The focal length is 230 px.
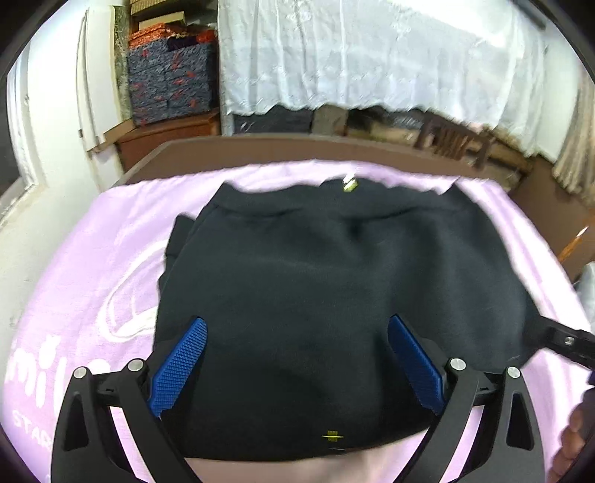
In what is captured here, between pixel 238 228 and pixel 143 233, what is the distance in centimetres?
14.4

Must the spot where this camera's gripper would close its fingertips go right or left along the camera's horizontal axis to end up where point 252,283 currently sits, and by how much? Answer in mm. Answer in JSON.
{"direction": "left", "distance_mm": 29}

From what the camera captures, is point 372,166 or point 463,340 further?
point 372,166

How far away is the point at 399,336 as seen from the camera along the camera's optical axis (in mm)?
97

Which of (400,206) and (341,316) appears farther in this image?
(400,206)

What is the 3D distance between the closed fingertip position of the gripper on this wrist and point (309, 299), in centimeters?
1.1

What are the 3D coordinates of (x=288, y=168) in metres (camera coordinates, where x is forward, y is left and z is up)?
(0.347, 0.015, 0.135)

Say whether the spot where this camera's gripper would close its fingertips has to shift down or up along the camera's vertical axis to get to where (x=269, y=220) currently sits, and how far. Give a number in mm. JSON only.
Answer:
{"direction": "up", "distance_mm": 63}

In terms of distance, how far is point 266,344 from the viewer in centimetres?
11.6

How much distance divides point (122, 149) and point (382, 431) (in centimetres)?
146.5

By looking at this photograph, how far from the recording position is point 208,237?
0.561 feet

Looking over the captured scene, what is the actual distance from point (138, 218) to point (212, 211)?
0.146 m

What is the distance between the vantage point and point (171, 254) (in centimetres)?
16.3

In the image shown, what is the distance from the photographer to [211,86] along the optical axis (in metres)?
0.868

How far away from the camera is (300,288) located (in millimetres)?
142

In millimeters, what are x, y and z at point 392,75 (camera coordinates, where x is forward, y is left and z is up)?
(714, -414, 785)

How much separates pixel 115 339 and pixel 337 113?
1.162 meters

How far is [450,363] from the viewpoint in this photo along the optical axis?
6.5cm

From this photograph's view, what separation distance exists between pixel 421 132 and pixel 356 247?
98.4cm

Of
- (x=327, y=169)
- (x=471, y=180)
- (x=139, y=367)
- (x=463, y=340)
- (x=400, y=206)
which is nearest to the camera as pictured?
(x=139, y=367)

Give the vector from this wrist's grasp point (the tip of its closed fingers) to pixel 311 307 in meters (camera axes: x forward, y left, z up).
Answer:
(0.001, -0.008, 0.003)

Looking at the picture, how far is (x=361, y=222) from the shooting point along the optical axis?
192 mm

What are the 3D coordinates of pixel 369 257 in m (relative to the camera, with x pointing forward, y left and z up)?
(0.162, -0.052, -0.003)

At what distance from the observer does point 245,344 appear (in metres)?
0.115

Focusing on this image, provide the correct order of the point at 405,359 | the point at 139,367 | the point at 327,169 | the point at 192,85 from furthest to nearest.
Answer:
the point at 192,85 > the point at 327,169 > the point at 405,359 > the point at 139,367

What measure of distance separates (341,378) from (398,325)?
0.040 m

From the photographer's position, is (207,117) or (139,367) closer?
(139,367)
